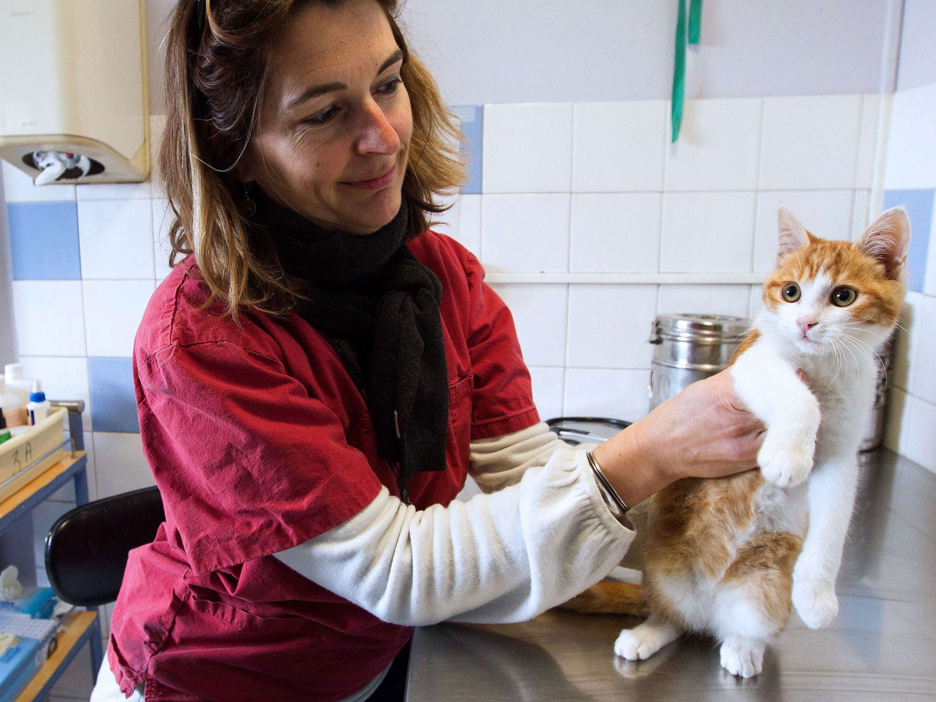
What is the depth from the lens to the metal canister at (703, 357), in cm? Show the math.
Opposite edges: (652, 325), (749, 325)
Real span across the line of sight ≈ 21.4 cm
Span in the image = 749 - 652 = 97 px
Focal length ≈ 580 px
Depth = focal length · real span / span in the image = 580 · 21.4 / 97 = 128.0 cm
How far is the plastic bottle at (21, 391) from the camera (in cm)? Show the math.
Opposite edges: (17, 362), (22, 424)
Real span across the line of sight ≈ 15.3 cm
Span in the image = √((22 - 17)² + (424 - 362)²) = 62 px
Depth = focal length · real span / span in the image = 580 · 15.3 / 62 = 143.1 cm
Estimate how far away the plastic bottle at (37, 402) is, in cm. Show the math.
Opposite edges: (35, 380), (39, 422)
Real span across the line of sight ≈ 10.2 cm
Span in the image = √((39 - 35)² + (422 - 380)²) = 42 px
Depth = focal length · real span / span in the image = 580 · 10.2 / 42 = 140.9 cm
